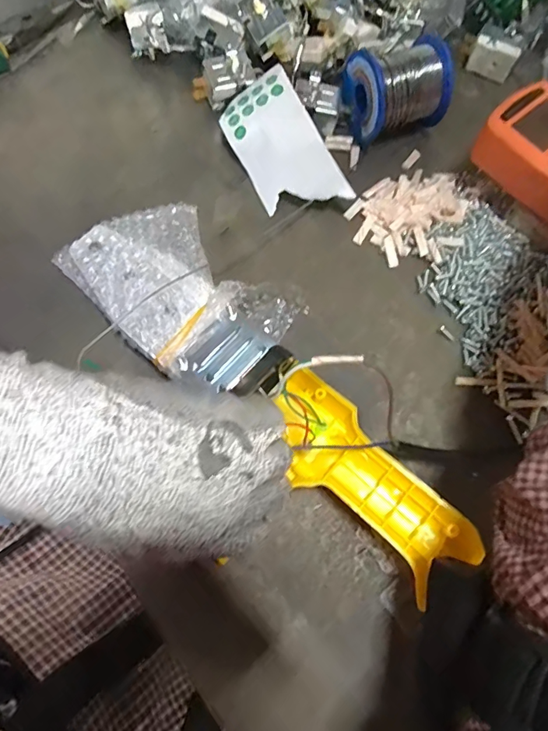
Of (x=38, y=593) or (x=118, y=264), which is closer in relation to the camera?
(x=118, y=264)

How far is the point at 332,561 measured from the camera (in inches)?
10.92

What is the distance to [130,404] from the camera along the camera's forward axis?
16.7 cm

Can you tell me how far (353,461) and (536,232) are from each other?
0.219m

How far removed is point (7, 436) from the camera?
0.145m

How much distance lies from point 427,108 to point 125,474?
0.351m

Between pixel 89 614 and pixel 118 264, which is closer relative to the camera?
pixel 118 264

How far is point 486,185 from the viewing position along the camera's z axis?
35.9 cm

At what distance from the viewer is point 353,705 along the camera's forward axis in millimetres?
256

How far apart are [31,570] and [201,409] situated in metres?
0.324

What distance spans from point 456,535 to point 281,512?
0.103m

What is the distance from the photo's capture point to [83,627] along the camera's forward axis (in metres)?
0.368

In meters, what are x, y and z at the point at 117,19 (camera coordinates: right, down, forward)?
(-0.136, -0.300, 0.392)

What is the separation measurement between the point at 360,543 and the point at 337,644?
2.29 inches

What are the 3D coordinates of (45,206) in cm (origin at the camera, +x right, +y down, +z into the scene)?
(-16.9, -11.8, 33.5)

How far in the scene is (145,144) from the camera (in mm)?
363

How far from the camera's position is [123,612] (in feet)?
1.286

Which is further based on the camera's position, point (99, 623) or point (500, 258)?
point (99, 623)

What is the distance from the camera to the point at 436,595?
22.1 cm

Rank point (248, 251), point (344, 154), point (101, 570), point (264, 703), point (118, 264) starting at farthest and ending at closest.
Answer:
1. point (101, 570)
2. point (344, 154)
3. point (248, 251)
4. point (118, 264)
5. point (264, 703)

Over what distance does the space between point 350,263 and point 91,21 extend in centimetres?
31.6

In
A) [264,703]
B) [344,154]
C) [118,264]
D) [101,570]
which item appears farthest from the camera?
[101,570]

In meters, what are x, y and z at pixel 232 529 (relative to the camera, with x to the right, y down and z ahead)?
(-0.019, 0.073, 0.201)
